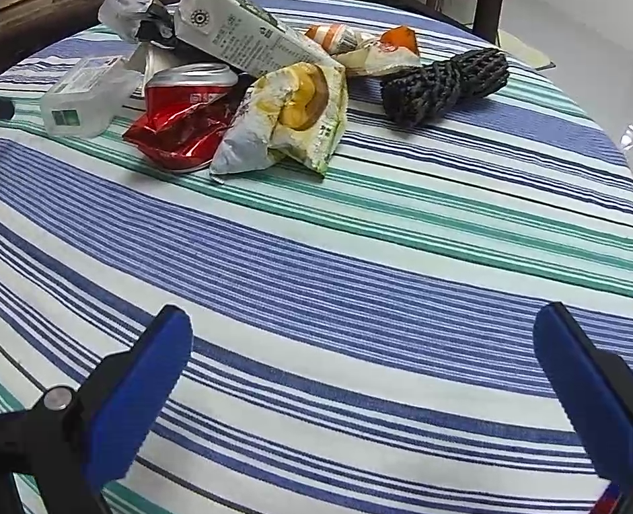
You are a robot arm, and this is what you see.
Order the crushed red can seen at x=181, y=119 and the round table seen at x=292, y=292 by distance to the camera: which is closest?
the round table

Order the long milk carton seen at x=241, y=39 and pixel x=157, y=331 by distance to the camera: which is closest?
pixel x=157, y=331

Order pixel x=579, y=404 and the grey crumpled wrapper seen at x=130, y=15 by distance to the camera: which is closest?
pixel x=579, y=404

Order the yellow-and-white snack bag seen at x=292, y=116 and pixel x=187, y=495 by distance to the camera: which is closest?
pixel x=187, y=495

